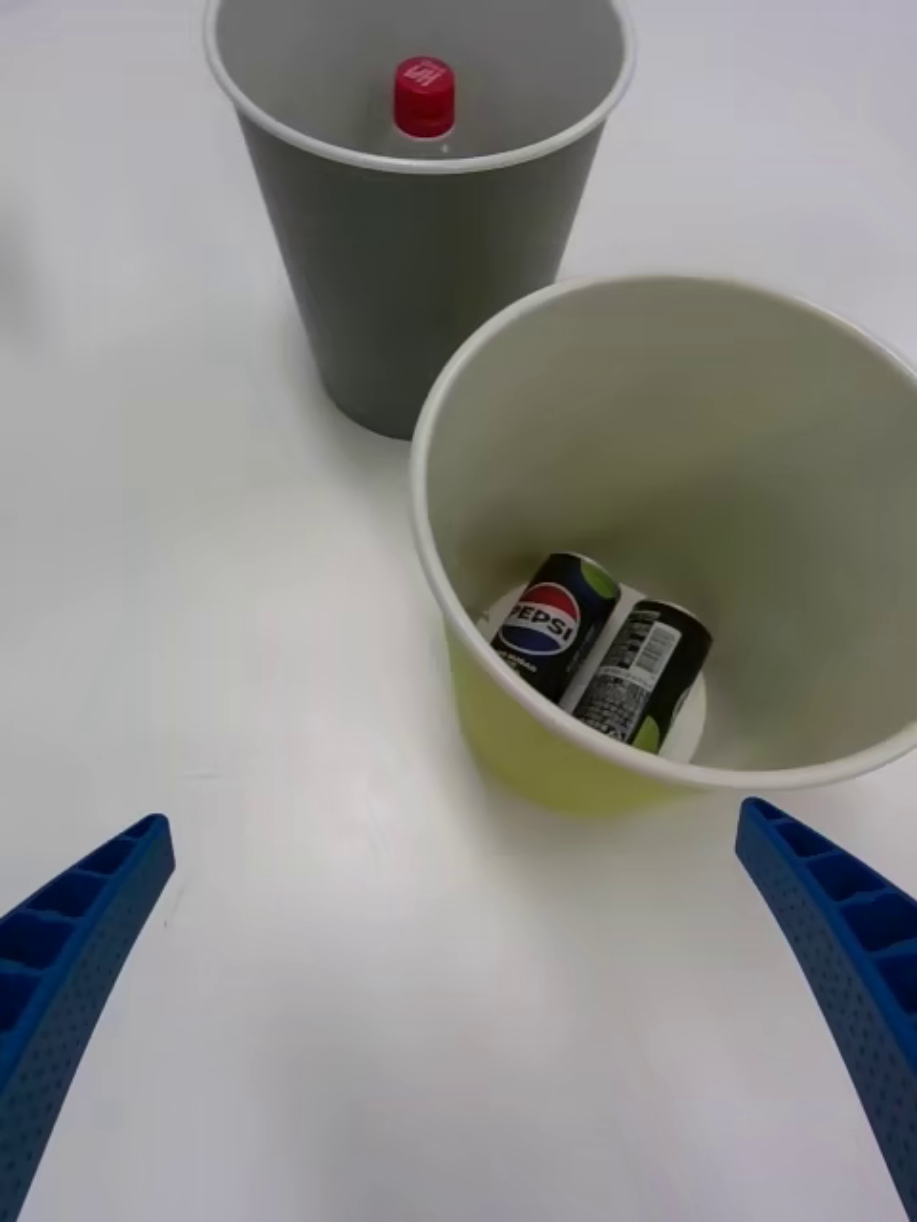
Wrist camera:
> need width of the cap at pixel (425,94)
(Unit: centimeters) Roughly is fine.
3 centimeters
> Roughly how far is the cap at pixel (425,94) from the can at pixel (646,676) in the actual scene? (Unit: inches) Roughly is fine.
12 inches
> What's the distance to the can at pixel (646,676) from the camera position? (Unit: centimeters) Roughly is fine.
39 centimeters
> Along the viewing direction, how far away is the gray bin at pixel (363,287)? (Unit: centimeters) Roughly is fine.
40 centimeters
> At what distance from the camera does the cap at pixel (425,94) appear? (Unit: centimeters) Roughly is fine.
36 centimeters
